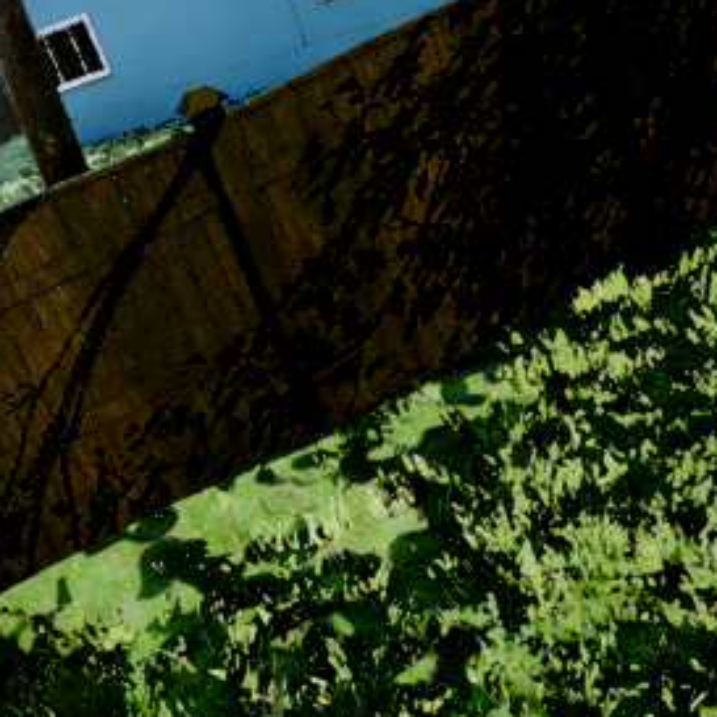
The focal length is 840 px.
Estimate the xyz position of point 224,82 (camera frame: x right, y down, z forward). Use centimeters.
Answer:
(-272, -565, 1647)

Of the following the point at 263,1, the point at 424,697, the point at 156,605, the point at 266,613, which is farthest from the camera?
the point at 263,1

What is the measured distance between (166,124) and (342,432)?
12728 millimetres

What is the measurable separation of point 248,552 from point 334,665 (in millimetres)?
1179

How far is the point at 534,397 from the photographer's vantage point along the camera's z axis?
6.28 metres

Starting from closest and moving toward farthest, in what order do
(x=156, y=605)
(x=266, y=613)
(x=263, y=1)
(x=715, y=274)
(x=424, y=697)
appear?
(x=424, y=697) < (x=266, y=613) < (x=156, y=605) < (x=715, y=274) < (x=263, y=1)

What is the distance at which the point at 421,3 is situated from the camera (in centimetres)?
1467

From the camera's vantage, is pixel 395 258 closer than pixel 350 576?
No

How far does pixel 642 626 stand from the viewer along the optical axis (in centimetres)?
435

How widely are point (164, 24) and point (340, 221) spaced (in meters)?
12.4

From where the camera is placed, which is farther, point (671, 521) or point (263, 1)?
point (263, 1)

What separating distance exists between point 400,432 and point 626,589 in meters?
2.04

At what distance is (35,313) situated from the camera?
5041 mm

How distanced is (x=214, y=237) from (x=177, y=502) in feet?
6.27

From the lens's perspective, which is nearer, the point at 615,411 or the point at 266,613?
the point at 266,613

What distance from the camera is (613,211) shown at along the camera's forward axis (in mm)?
6678

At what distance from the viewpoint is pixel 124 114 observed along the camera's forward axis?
1752 cm

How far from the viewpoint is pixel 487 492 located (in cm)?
533

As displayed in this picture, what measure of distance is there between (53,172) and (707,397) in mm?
5891

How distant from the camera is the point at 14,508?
5.43 m

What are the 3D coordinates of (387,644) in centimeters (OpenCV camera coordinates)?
(8, 134, 440)

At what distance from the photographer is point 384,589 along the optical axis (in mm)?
4866

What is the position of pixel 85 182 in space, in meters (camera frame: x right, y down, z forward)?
(-1.67, -1.08, 4.86)
